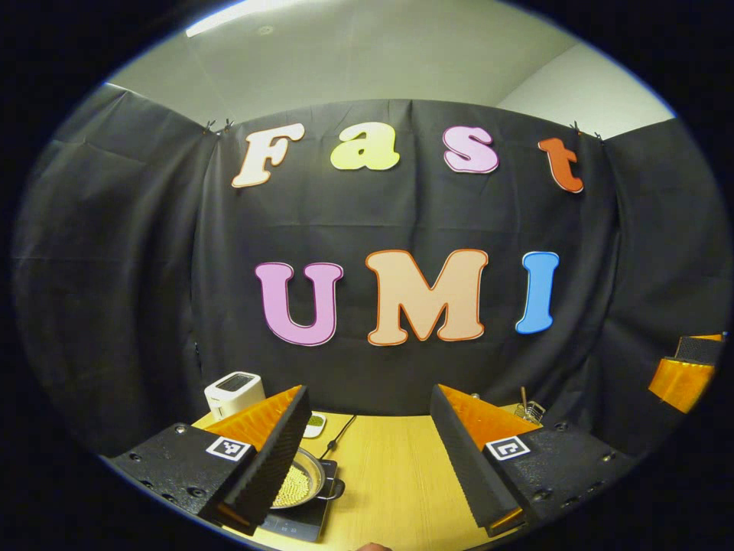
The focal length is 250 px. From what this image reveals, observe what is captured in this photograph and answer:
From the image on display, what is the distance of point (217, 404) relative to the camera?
0.492 meters

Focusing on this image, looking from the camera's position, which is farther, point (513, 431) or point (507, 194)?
point (507, 194)

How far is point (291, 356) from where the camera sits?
2.288 feet

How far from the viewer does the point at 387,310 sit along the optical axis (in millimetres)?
645

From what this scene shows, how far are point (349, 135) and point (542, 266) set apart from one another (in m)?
0.763

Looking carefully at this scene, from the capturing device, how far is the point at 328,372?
2.228 ft

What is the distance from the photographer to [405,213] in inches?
25.41

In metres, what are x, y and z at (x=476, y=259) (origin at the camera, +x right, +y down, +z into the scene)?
(0.292, -0.051, 0.605)

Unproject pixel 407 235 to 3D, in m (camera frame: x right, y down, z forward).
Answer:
(0.108, -0.123, 0.643)

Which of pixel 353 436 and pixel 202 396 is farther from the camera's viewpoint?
pixel 202 396

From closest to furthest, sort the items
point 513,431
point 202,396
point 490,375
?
point 513,431, point 490,375, point 202,396

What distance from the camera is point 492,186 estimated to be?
0.606 meters

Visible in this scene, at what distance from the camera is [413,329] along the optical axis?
0.632 metres

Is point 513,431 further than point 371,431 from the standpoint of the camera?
No

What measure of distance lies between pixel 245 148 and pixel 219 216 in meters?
0.342

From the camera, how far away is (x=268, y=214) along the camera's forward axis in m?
0.729

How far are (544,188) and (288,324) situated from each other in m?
0.922

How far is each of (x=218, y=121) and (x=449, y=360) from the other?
5.309ft

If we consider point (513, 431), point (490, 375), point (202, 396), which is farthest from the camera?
point (202, 396)

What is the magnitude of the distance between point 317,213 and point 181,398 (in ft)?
3.405

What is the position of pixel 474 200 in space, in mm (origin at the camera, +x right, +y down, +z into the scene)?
(300, -239, 611)

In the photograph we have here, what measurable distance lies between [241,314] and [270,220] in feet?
1.204

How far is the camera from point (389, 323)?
64.3 cm
